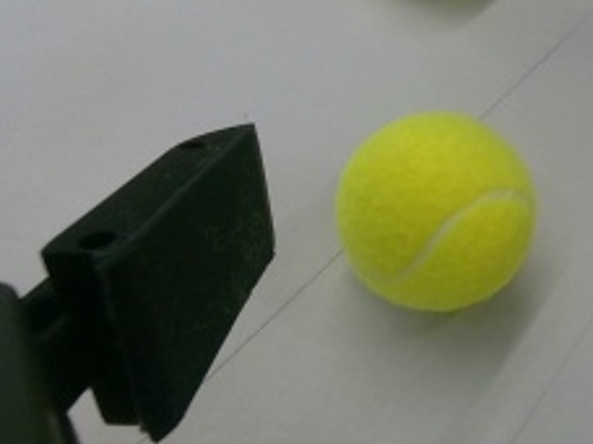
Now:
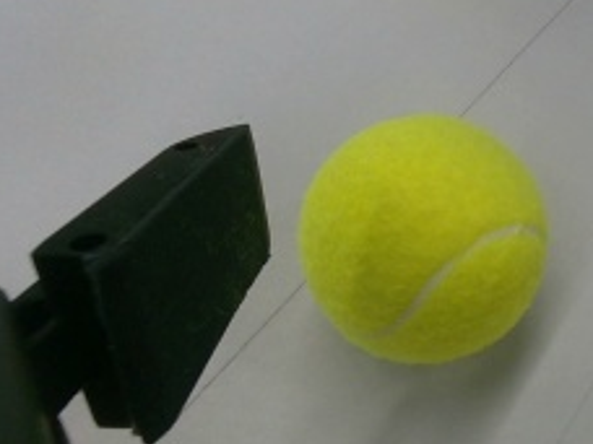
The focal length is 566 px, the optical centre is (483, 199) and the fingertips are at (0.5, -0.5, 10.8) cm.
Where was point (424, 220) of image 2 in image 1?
[438, 179]
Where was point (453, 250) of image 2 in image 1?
[461, 203]
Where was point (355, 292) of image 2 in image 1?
[383, 236]
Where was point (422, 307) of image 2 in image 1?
[435, 248]
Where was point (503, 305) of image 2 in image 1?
[499, 252]
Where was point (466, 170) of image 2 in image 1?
[471, 146]
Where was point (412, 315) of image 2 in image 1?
[427, 255]
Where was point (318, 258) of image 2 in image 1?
[354, 214]
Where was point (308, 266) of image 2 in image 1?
[344, 223]
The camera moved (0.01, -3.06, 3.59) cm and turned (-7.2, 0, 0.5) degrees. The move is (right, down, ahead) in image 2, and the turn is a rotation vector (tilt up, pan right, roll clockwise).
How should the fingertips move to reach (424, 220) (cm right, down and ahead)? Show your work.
Same point in image 1: (438, 179)
Lens distortion: small
Without the rotation = (438, 179) rotated by (7.2, 0, -0.5) degrees = (437, 107)
Disparity in y = 107 - 220 = -113 px
Pixels from centre = 107 - 199 = -92 px
Depth = (focal length * move down - pixels from centre * move ahead) / disparity = (566 * (-3.06) - (-92) * 3.59) / (-113) = (-1731.96 - (-330.28)) / (-113) = -1401.68 / (-113) = 12.4 cm
Right of the camera = (x - centre x) * depth / focal length = (424 - 483) * 12.4 / 566 = -1.3 cm
Down from the camera = (y - centre y) * depth / focal length = (220 - 199) * 12.4 / 566 = 0.5 cm
From the fingertips = (right, down, depth) - fingertips = (-1.3, 0.5, 12.4) - (0.5, -0.5, 10.8) = (-1.8, 1.0, 1.6) cm
If I closed now, would that point be between the fingertips? maybe
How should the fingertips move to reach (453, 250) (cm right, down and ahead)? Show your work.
Same point in image 1: (461, 203)
Lens distortion: small
Without the rotation = (461, 203) rotated by (7.2, 0, -0.5) degrees = (461, 132)
Disparity in y = 132 - 250 = -118 px
Pixels from centre = 132 - 199 = -67 px
Depth = (focal length * move down - pixels from centre * move ahead) / disparity = (566 * (-3.06) - (-67) * 3.59) / (-118) = (-1731.96 - (-240.53)) / (-118) = -1491.43 / (-118) = 12.6 cm
Right of the camera = (x - centre x) * depth / focal length = (453 - 483) * 12.6 / 566 = -0.7 cm
Down from the camera = (y - centre y) * depth / focal length = (250 - 199) * 12.6 / 566 = 1.1 cm
From the fingertips = (right, down, depth) - fingertips = (-0.7, 1.1, 12.6) - (0.5, -0.5, 10.8) = (-1.2, 1.6, 1.8) cm
If I closed now, would that point be between the fingertips? no
